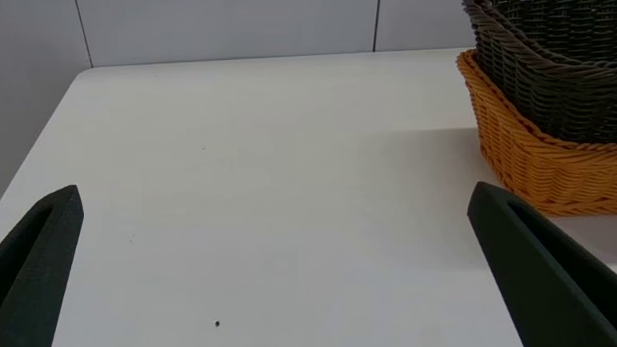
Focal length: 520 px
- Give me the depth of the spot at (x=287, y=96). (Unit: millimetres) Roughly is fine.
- Estimated at 632 mm.
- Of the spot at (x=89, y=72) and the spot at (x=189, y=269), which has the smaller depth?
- That would be the spot at (x=189, y=269).
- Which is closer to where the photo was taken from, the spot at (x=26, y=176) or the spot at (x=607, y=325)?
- The spot at (x=607, y=325) is nearer.
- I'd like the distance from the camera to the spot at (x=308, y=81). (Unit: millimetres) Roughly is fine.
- I'd estimate 665 mm.
